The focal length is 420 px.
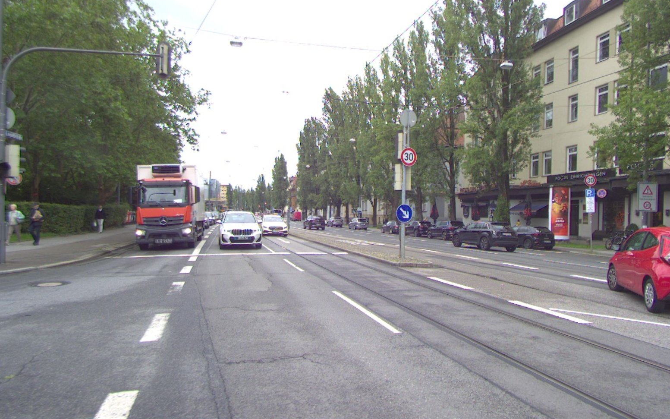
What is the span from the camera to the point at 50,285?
837cm

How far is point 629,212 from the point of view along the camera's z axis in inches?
1208

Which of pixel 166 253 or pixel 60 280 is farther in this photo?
pixel 166 253

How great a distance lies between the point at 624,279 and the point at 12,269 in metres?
14.0

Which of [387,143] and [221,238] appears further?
[387,143]

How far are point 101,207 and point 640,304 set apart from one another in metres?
29.7

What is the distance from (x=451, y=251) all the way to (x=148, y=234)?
12744 mm

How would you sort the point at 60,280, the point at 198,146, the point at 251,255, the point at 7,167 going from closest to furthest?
the point at 60,280 < the point at 7,167 < the point at 251,255 < the point at 198,146

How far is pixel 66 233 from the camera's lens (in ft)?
76.3

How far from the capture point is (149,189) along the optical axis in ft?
62.7

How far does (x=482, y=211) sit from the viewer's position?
168 feet

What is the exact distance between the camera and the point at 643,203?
24.7 meters

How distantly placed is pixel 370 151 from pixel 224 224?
45.9 metres

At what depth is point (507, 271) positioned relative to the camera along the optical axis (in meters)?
12.1

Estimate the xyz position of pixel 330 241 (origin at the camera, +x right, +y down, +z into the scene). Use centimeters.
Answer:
(-23, 147, 1998)

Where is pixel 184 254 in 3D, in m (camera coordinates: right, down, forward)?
(-5.37, 1.53, 14.91)

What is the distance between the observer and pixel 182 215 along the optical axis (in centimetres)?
1789

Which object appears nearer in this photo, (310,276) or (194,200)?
(310,276)

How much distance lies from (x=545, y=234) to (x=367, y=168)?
37153 mm

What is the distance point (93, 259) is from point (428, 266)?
406 inches

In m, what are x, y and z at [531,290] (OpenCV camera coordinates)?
(4.10, 1.62, 9.01)

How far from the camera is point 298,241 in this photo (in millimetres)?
21732

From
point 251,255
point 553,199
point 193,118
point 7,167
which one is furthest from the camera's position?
point 193,118
